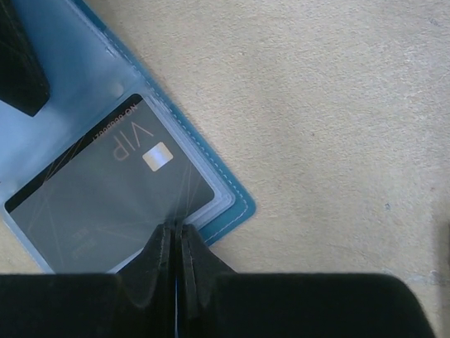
Panning which way, right or left, would bring the card holder seen at (47, 152) through the centre of the view before it exits? left
In photo terms, if a rope tied to the greyish credit card seen at (122, 183) is pulled rightwards, does the greyish credit card seen at (122, 183) move toward the centre or away from the centre? toward the centre
